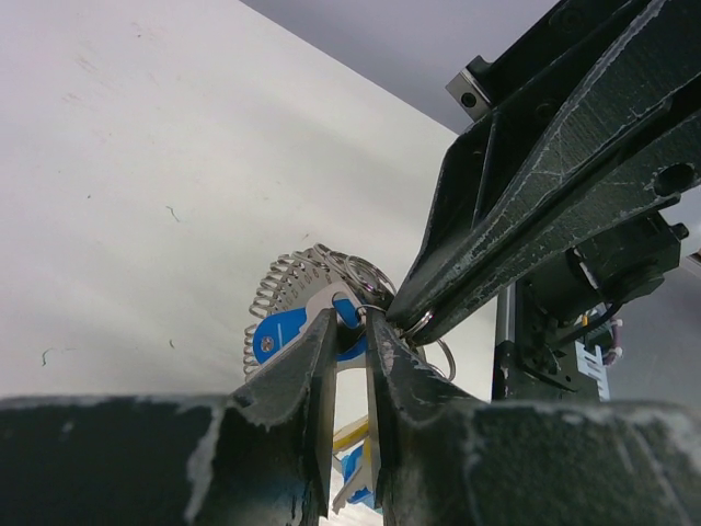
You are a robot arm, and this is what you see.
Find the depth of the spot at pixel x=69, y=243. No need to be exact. About 28 centimetres
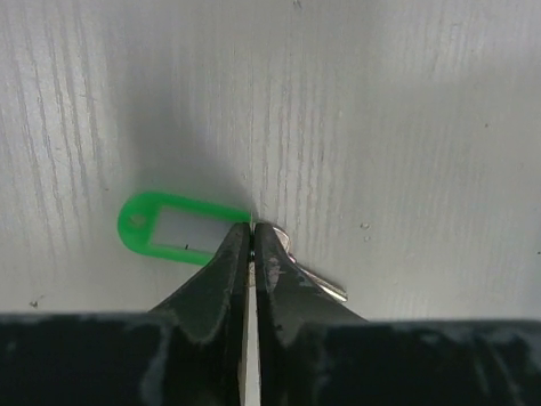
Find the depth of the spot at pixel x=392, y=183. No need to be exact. About 16 centimetres
